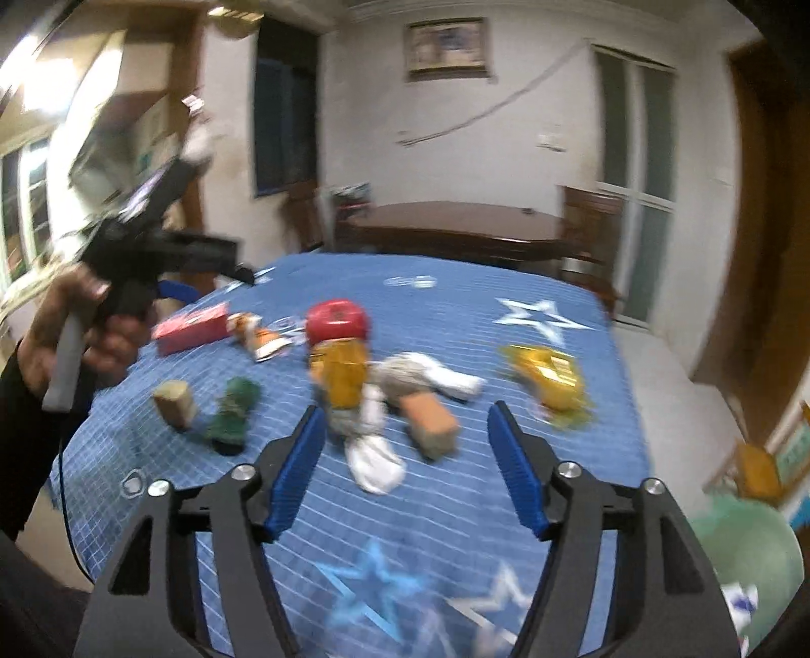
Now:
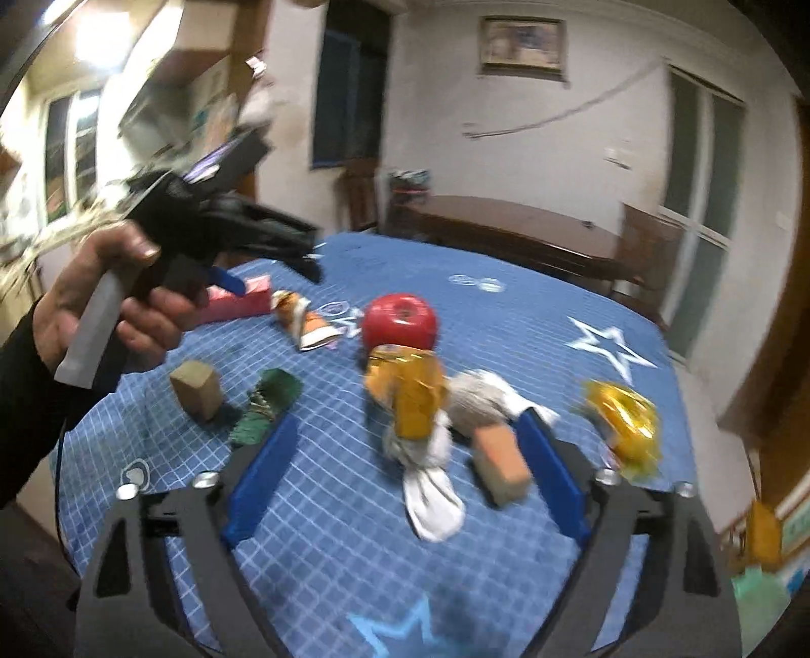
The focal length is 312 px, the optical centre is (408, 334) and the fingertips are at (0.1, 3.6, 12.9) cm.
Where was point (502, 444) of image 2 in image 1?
[427, 407]
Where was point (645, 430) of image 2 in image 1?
[566, 380]
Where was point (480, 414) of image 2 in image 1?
[404, 385]
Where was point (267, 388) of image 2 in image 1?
[232, 393]
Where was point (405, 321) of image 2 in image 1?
[340, 321]
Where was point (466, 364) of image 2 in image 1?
[396, 351]
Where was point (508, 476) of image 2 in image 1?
[432, 430]
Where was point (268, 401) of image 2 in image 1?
[235, 402]
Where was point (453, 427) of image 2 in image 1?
[386, 401]
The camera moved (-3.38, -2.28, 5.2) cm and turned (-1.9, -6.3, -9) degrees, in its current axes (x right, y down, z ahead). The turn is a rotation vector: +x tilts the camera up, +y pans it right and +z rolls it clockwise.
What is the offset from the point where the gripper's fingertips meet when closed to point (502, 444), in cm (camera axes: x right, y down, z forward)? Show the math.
Same point in image 1: (427, 407)
Lens distortion: too large to triangulate
Depth ≈ 21.0 cm
Right of the camera ≈ 6.8 cm
Down from the camera ≈ 8.0 cm
From the fingertips = (right, down, depth) - fingertips = (6.8, 8.0, 21.0) - (0.1, 3.6, 12.9) = (6.7, 4.4, 8.1) cm
Between the fingers? no
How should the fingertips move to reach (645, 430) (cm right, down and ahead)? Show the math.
Same point in image 1: (566, 380)
Lens distortion: too large to triangulate
Depth ≈ 21.1 cm
Right of the camera ≈ 21.4 cm
Down from the camera ≈ 8.8 cm
From the fingertips = (right, down, depth) - fingertips = (21.4, 8.8, 21.1) - (0.1, 3.6, 12.9) = (21.3, 5.2, 8.2) cm
Between the fingers? no
